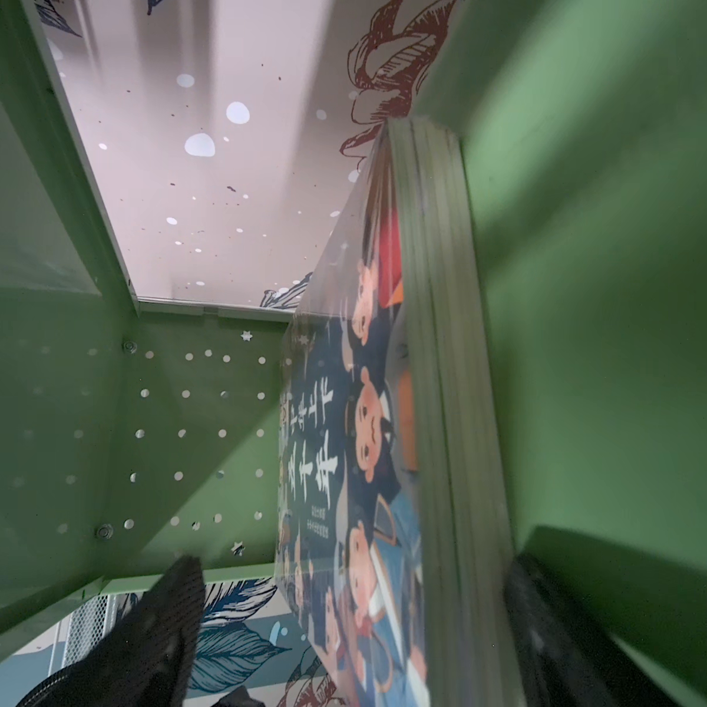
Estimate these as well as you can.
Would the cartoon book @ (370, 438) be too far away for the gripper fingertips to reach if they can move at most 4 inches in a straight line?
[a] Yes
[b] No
b
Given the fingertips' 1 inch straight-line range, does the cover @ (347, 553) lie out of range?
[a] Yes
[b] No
a
